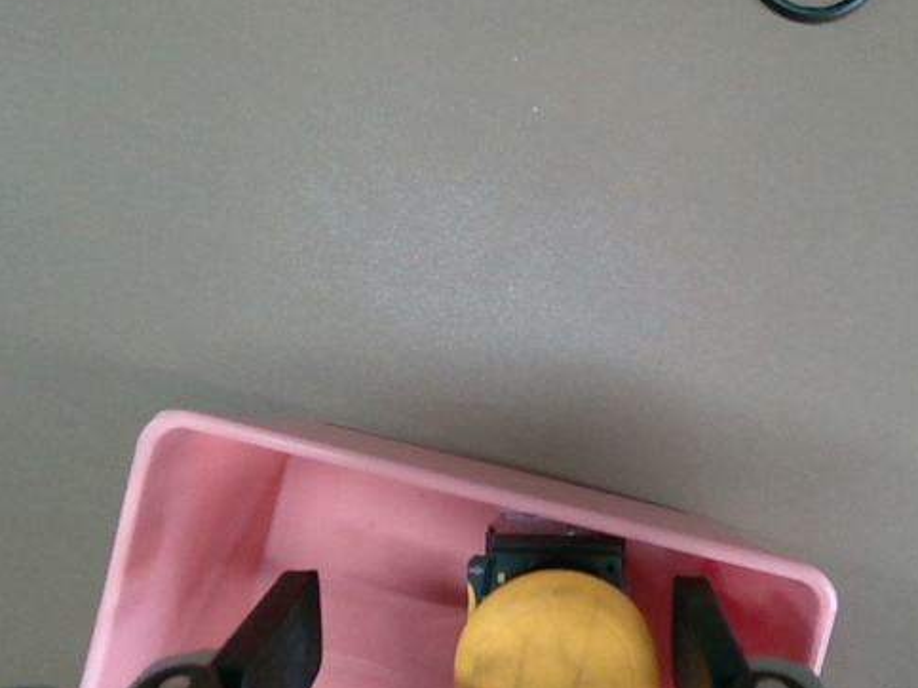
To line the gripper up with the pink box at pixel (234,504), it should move 6.9 cm to the left and 1.4 cm up.
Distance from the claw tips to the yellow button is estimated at 2.8 cm.
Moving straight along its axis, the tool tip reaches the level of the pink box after 2.5 cm.
